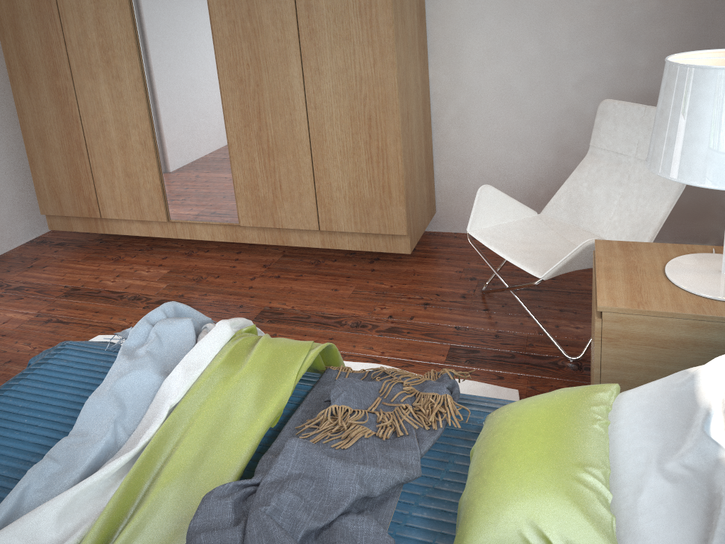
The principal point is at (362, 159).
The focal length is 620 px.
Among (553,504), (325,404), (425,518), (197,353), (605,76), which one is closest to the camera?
(553,504)

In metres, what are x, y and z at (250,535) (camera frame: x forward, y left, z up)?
(1.07, 0.19, -0.65)

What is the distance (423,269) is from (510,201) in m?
0.58

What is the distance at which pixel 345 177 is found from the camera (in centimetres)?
286

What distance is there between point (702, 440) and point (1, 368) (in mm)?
2473

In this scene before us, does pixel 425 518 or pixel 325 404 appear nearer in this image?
pixel 425 518

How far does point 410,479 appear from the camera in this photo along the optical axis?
124 cm

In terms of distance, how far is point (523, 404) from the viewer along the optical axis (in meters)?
1.30

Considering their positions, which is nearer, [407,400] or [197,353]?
[407,400]

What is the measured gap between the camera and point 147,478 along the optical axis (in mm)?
1324

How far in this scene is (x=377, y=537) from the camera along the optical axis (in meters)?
1.11

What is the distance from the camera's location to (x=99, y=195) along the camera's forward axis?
3.39 meters

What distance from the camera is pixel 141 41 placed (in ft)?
9.96

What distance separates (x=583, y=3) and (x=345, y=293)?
5.71 ft

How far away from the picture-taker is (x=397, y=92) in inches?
105

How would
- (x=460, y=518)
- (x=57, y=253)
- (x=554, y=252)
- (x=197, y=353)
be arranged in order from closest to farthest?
(x=460, y=518) < (x=197, y=353) < (x=554, y=252) < (x=57, y=253)

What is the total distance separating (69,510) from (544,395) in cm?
101

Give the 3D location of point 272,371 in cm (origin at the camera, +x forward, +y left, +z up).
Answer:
(162, 24, -55)

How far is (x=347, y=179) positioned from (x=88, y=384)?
142 centimetres

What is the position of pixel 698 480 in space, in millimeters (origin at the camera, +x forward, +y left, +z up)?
(1002, -545, -520)

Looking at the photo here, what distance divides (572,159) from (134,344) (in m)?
2.21

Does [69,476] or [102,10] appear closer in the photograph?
[69,476]

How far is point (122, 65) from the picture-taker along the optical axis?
3.10 meters
